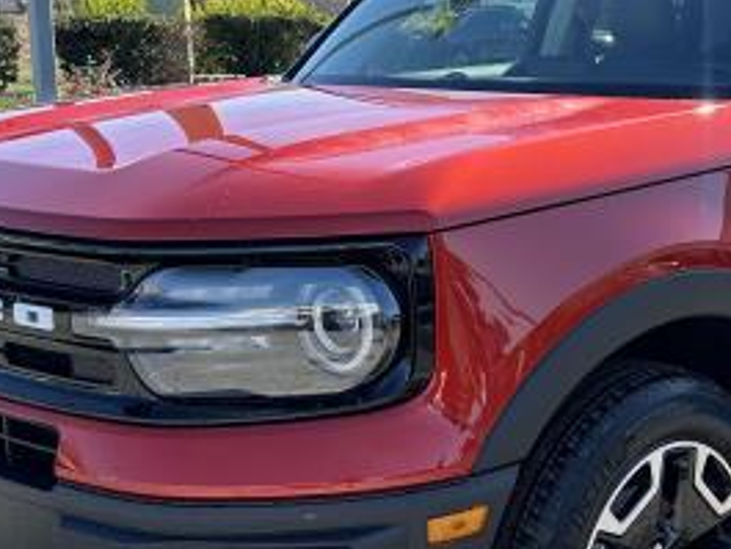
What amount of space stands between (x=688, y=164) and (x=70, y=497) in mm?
1316

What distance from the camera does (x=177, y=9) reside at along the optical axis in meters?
18.6

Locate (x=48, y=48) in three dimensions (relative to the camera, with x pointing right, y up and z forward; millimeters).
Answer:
(-1996, 1435, 8705)

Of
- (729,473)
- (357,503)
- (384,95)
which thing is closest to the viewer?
(357,503)

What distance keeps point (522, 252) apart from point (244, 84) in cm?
178

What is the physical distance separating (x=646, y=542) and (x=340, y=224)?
3.10 ft

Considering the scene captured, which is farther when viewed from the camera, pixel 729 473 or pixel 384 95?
pixel 384 95

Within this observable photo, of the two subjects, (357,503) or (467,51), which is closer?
(357,503)

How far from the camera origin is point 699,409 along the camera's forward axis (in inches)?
100

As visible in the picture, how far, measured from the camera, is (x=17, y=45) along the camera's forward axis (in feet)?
63.7

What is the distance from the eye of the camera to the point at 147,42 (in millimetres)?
16575

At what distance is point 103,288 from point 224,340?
9.8 inches

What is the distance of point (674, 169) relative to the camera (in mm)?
2553

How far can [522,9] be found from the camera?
11.7 ft

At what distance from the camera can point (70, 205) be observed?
7.64ft

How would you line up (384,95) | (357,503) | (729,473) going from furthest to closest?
(384,95)
(729,473)
(357,503)

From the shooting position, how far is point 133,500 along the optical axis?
2.20 m

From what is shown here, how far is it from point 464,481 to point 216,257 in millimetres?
551

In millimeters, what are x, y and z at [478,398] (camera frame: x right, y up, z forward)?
(191, -209, 2211)

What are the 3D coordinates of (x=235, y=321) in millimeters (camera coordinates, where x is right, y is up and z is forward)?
(-206, -76, 2163)

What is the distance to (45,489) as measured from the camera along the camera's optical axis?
232cm

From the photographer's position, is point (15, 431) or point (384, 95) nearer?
point (15, 431)

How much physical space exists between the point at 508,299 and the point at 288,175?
43 centimetres
